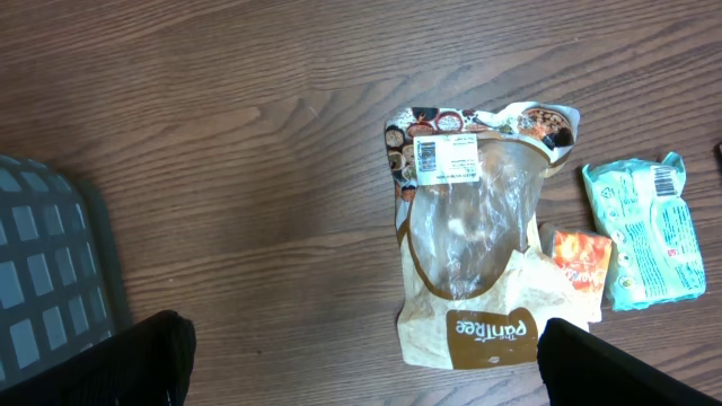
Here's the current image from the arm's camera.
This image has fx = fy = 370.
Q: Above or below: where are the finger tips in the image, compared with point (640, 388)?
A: Above
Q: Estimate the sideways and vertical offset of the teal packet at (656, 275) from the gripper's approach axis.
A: Right by 23.5 centimetres, then down by 10.7 centimetres
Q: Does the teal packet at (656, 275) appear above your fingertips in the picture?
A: Yes
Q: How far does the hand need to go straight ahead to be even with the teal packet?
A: 16.5 centimetres
